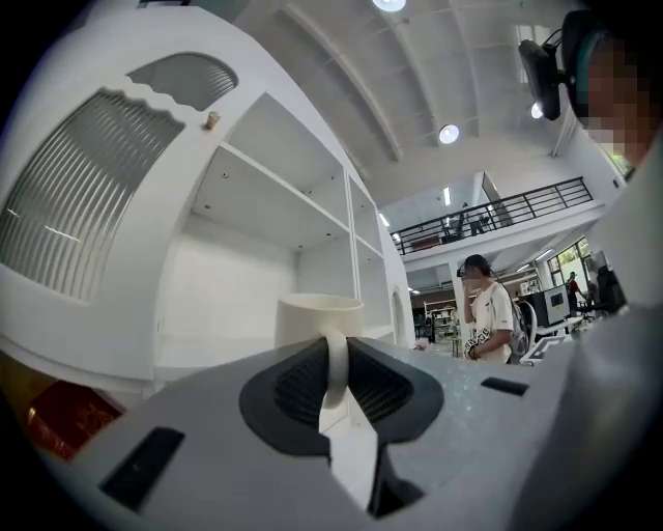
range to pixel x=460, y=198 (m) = 4.722
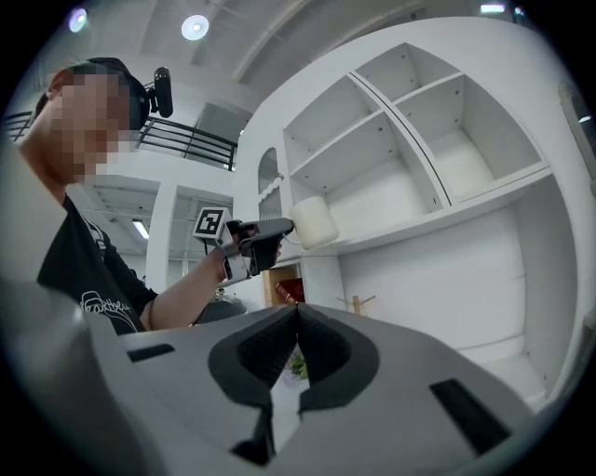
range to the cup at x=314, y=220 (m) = 0.283
